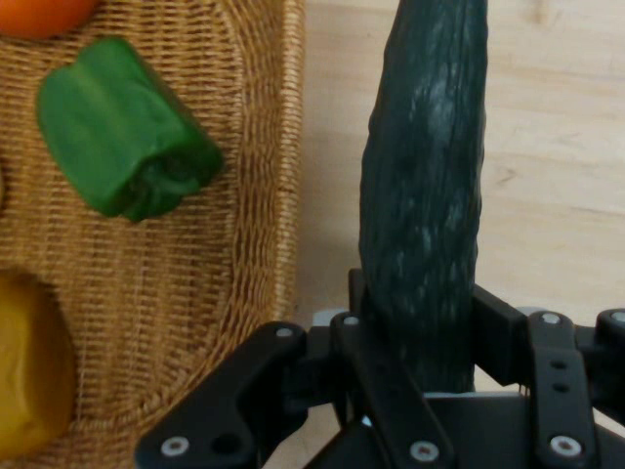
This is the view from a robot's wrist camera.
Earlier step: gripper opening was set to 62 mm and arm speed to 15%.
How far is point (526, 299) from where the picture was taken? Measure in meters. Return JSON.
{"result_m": 0.303}

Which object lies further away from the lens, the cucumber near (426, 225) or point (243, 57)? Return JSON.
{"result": "point (243, 57)"}

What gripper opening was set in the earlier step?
The gripper opening was set to 62 mm.

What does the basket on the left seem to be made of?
It seems to be made of woven wicker or a similar fibre.

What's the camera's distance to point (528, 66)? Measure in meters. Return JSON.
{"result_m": 0.319}

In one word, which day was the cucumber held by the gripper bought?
Unknown

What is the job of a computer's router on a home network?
A router passes data between the devices on the home network and the internet.

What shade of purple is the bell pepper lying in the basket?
It's green, not purple.

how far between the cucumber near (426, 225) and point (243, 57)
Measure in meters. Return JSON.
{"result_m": 0.218}

